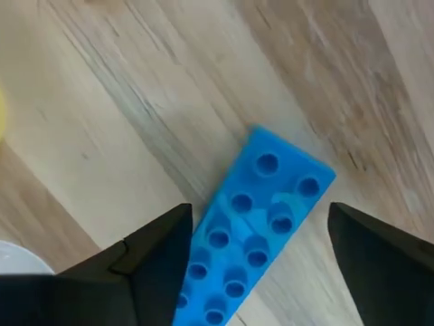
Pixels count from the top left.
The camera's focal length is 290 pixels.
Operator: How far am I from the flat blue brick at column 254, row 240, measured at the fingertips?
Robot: Distance is 1 cm.
